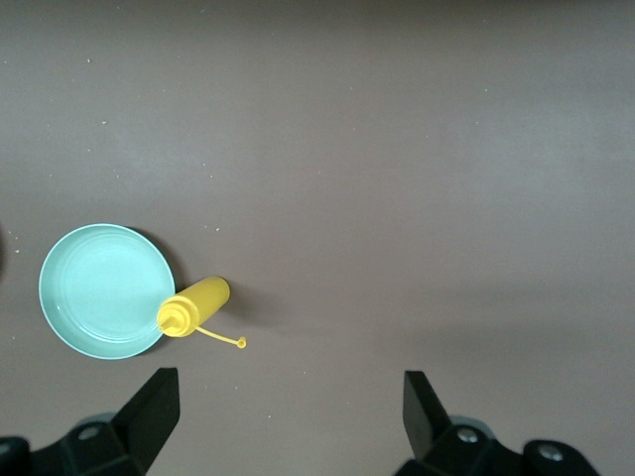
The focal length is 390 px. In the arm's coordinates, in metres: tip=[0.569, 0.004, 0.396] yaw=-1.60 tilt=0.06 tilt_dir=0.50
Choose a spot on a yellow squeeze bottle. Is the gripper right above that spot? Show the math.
Yellow squeeze bottle: at (184, 311)
Spot straight below the gripper: (318, 264)
Offset right in the picture: about -0.144 m
Offset up in the picture: about -0.032 m
Picture right, in the arm's axes = (cos(yaw), sin(yaw)) = (cos(-1.60), sin(-1.60)) = (-0.029, -1.000)
Picture up, in the arm's axes = (-sin(yaw), cos(yaw)) = (1.000, -0.029)
Move = offset right * picture right + offset up * picture up = -0.144 * (-0.029, -1.000) + (-0.032) * (1.000, -0.029) = (-0.028, 0.145) m
New position = tip + move = (0.569, 0.004) + (-0.028, 0.145) = (0.541, 0.149) m
Distance to move = sqrt((-0.028)^2 + 0.145^2) = 0.148 m
Lined up (within 0.02 m)? 0.148 >= 0.02, so no
